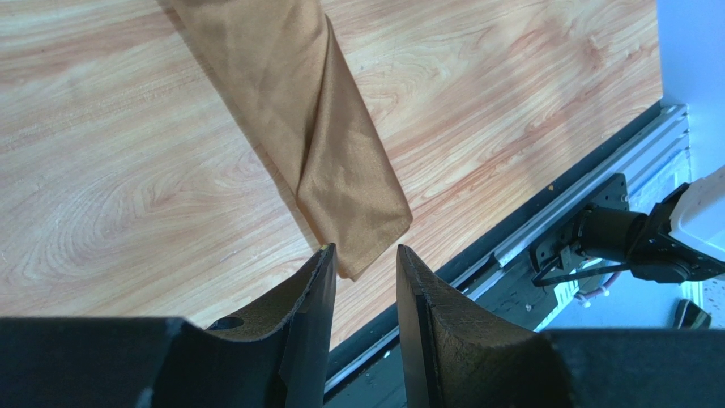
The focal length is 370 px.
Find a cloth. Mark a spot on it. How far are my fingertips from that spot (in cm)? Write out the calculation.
Where the fingertips would meet: at (365, 254), depth ≈ 14.9 cm
Cloth: at (265, 41), depth ≈ 23.4 cm
Ahead = object depth - fingertip depth = 23.4 - 14.9 = 8.5 cm
Right of the fingertips ≈ -6.5 cm
Down from the fingertips ≈ -12.5 cm
Distance = √(ahead² + right² + down²) = √(8.5² + (-6.5)² + (-12.5)²) = 16.5 cm
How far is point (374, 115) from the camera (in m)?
0.30
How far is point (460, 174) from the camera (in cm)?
35.8
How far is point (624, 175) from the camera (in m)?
0.49
